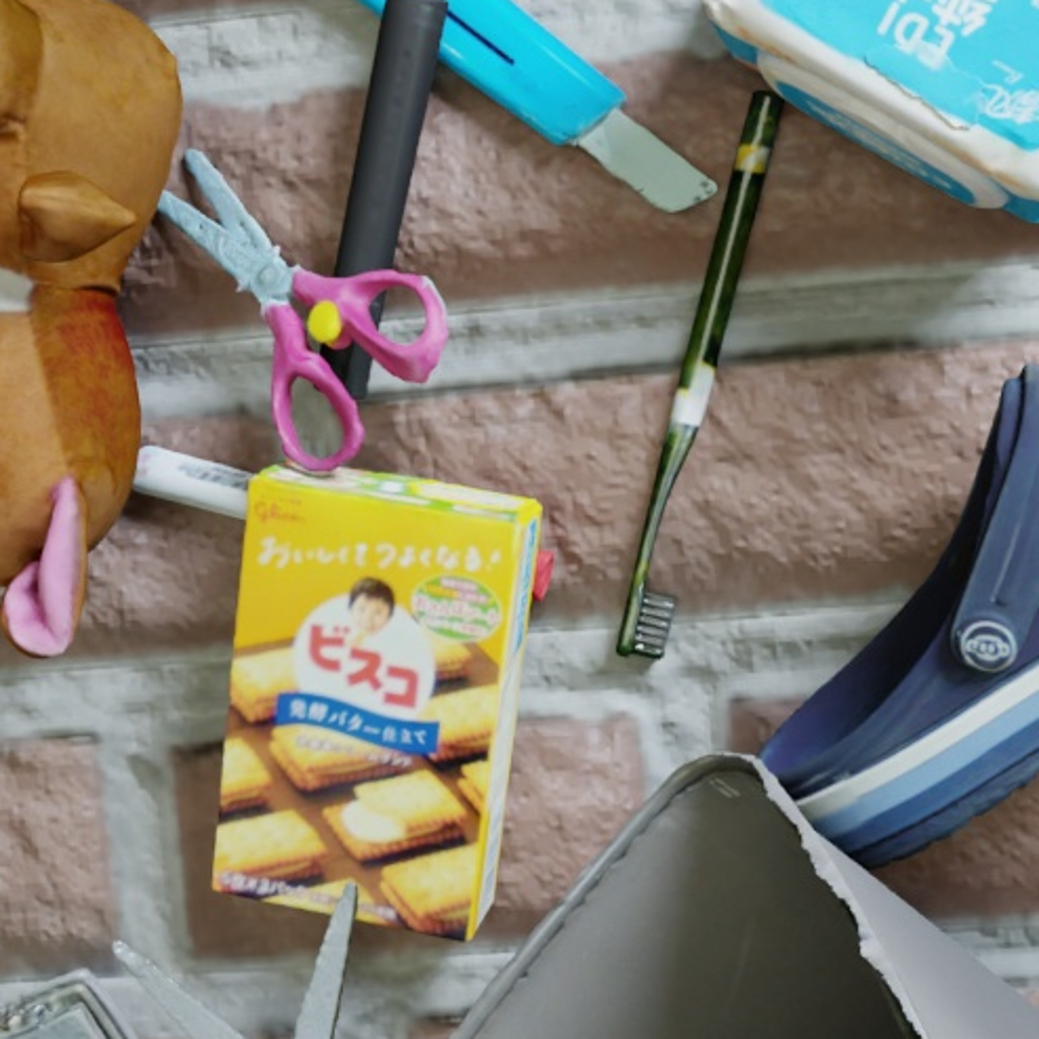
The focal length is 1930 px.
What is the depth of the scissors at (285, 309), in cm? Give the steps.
Edge pixels: (157, 208), (438, 364)
Real size across the line of sight ≈ 10.2 cm
Apparent size = √((438 − 157)² + (364 − 208)²) = 321 px
Depth = focal length × real size ÷ apparent size = 1930 × 10.2 ÷ 321 = 61.3 cm
